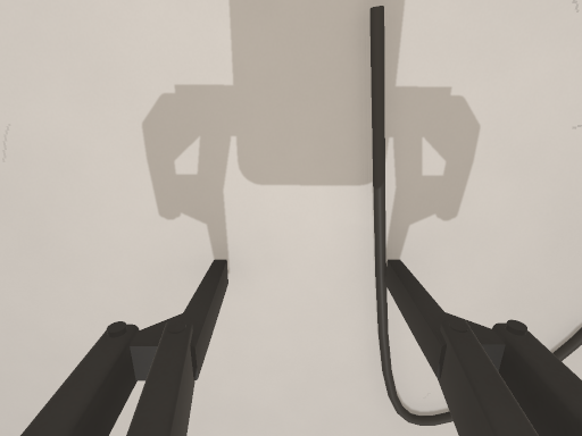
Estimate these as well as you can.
Query: Which of these two is further from the camera: the spot at (288, 369), the spot at (553, 66)?
Result: the spot at (288, 369)
Query: Estimate the real-world distance between the spot at (553, 66) and the spot at (331, 330). No need to be exact.
Result: approximately 0.12 meters
Query: The spot at (322, 228) to the spot at (279, 335), how far? No need to be exact.
Result: approximately 0.05 meters
Query: Compute the depth of the spot at (322, 228) in camera coordinates. No need to be exact.
Result: approximately 0.13 meters
Query: Between the spot at (264, 351) and the spot at (263, 69), how far is it? No need to be exact.
Result: approximately 0.11 meters
Query: From the camera's point of view, which is nearer: the spot at (331, 330) or the spot at (263, 69)?
Result: the spot at (263, 69)
Query: Guess how far the spot at (279, 335) is from the lens. No need to be exact.
Result: approximately 0.15 meters
Query: At what distance from the camera does the spot at (264, 351) appear? No need to be exact.
Result: approximately 0.15 meters
